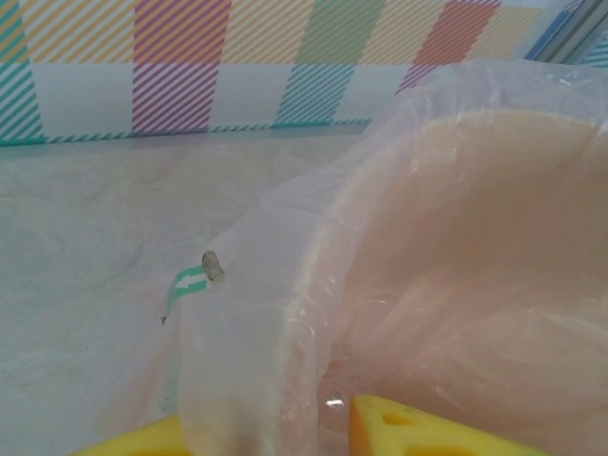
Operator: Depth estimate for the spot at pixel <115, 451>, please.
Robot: 6.6 cm
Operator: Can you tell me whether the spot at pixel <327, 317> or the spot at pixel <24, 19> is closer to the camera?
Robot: the spot at pixel <327, 317>
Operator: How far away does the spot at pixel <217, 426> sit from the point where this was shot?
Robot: 7.1 cm
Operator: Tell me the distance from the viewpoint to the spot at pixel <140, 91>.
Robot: 46.4 cm
